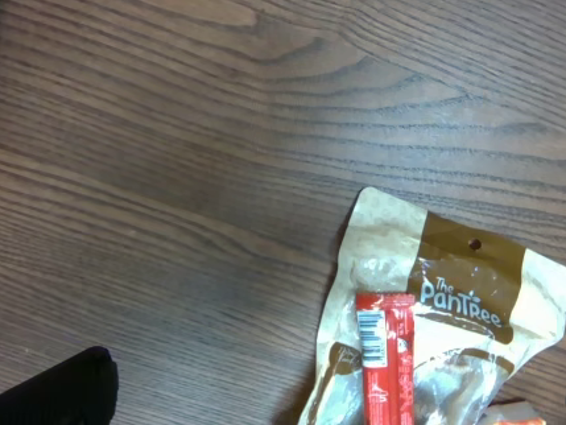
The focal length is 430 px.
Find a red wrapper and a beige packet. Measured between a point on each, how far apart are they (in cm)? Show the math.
Red wrapper: at (383, 309), depth ~ 24.4 cm
Beige packet: at (491, 291), depth ~ 25.8 cm
Offset across the image ~ 6.7 cm
Depth offset = 25.8 - 24.4 = 1.4 cm
Total distance = sqrt(offset across the image**2 + depth offset**2) = sqrt(6.7**2 + 1.4**2) = 6.8 cm
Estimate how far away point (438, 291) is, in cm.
25.1
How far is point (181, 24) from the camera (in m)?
0.24
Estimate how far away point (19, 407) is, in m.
0.07
